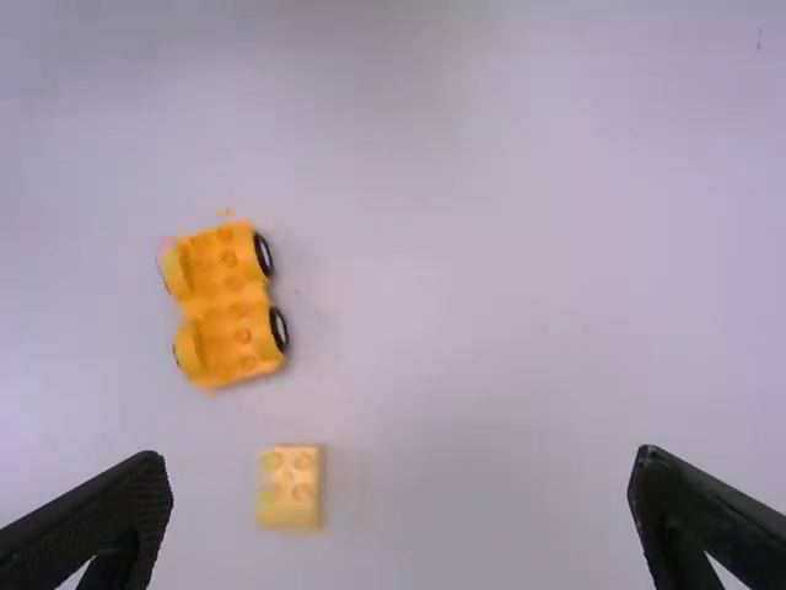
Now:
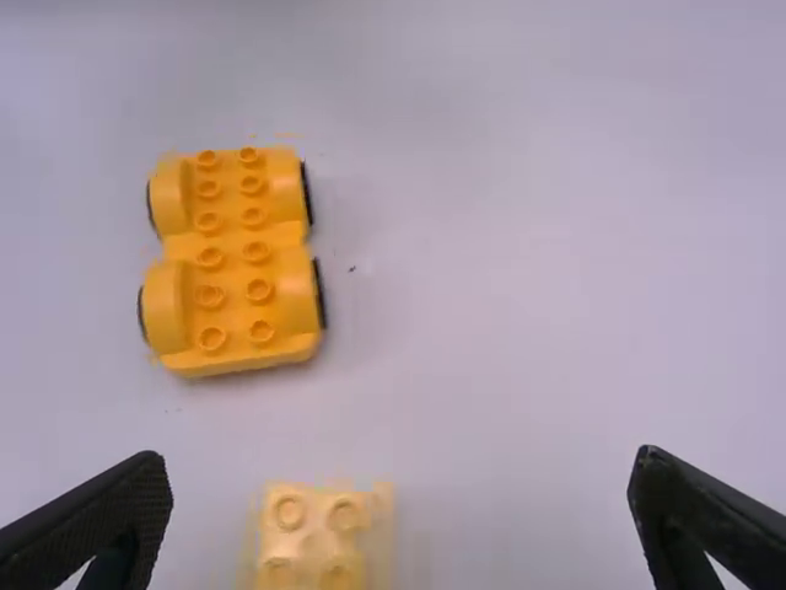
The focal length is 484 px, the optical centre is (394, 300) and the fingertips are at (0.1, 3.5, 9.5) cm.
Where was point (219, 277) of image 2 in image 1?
[217, 327]
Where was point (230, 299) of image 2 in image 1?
[226, 342]
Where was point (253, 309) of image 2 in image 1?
[240, 347]
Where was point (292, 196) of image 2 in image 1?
[253, 263]
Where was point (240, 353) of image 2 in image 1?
[237, 375]
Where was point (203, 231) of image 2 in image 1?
[202, 296]
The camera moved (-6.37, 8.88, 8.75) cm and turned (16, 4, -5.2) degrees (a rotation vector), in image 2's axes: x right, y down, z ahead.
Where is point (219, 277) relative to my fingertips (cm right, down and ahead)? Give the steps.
In image 1: (217, 327)
Lens distortion: small
Without the rotation = (217, 327) rotated by (-16, -4, 5.2) degrees = (158, 452)
Shift in y = 452 - 277 = 175 px
Pixels from centre = 452 - 300 = 152 px
Depth = (focal length * move down - pixels from centre * move ahead) / shift = (484 * 8.88 - 152 * 8.75) / 175 = (4297.92 - 1330) / 175 = 2967.92 / 175 = 17.0 cm
Right of the camera = (x - centre x) * depth / focal length = (219 - 394) * 17.0 / 484 = -6.1 cm
Down from the camera = (y - centre y) * depth / focal length = (277 - 300) * 17.0 / 484 = -0.8 cm
Offset = (right, down, depth) - fingertips = (-6.1, -0.8, 17.0) - (0.1, 3.5, 9.5) = (-6.2, -4.3, 7.5) cm
Between the fingers? no
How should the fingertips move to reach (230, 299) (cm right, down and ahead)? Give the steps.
In image 1: (226, 342)
Lens distortion: small
Without the rotation = (226, 342) rotated by (-16, -4, 5.2) degrees = (165, 470)
Shift in y = 470 - 299 = 171 px
Pixels from centre = 470 - 300 = 170 px
Depth = (focal length * move down - pixels from centre * move ahead) / shift = (484 * 8.88 - 170 * 8.75) / 171 = (4297.92 - 1487.5) / 171 = 2810.42 / 171 = 16.4 cm
Right of the camera = (x - centre x) * depth / focal length = (230 - 394) * 16.4 / 484 = -5.6 cm
Down from the camera = (y - centre y) * depth / focal length = (299 - 300) * 16.4 / 484 = 0.0 cm
Offset = (right, down, depth) - fingertips = (-5.6, 0.0, 16.4) - (0.1, 3.5, 9.5) = (-5.7, -3.5, 6.9) cm
Between the fingers? no
